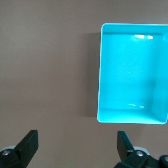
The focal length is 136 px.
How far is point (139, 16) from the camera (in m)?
0.479
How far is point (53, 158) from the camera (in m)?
0.629
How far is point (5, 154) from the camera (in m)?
0.103
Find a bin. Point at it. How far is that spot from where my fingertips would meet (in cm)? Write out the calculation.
Where the fingertips would meet: at (79, 133), depth ≈ 16.4 cm
Bin: at (166, 70), depth ≈ 46.1 cm
Ahead = object depth - fingertip depth = 46.1 - 16.4 = 29.7 cm
Right of the fingertips ≈ 27.9 cm
Down from the fingertips ≈ -10.8 cm
Straight-line distance = √(ahead² + right² + down²) = √(29.7² + 27.9² + (-10.8)²) = 42.2 cm
